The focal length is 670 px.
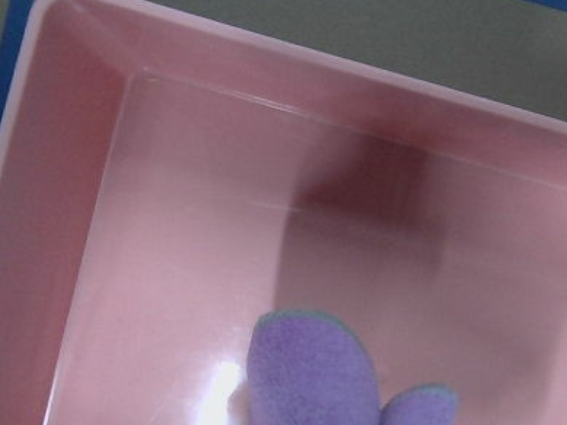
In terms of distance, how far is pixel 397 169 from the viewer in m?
0.323

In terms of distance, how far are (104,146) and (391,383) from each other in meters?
0.178

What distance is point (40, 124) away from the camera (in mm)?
239

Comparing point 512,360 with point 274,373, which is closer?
point 274,373

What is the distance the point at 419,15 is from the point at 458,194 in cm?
8.7

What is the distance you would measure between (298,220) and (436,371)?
10.2 centimetres

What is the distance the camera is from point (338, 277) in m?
0.325

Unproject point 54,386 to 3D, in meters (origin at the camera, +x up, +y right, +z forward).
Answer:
(-0.084, -0.110, 0.325)

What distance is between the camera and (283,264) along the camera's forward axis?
12.77 inches

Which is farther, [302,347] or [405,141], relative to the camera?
[405,141]

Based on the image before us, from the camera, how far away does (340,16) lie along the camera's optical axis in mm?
322

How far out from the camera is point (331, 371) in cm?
14.8

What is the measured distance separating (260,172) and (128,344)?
0.104 metres

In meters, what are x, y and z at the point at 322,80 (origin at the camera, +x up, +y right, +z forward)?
(0.047, 0.014, 0.243)

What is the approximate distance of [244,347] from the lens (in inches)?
12.86

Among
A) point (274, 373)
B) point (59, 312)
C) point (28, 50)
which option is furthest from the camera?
point (59, 312)

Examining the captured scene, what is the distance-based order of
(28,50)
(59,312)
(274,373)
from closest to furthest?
(274,373)
(28,50)
(59,312)

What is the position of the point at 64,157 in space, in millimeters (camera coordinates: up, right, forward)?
(21, -86, 270)

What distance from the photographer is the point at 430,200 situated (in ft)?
1.062

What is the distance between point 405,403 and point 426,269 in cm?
16.0

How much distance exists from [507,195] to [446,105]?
0.374 feet

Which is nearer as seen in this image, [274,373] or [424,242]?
[274,373]

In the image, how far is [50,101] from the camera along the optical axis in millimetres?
241
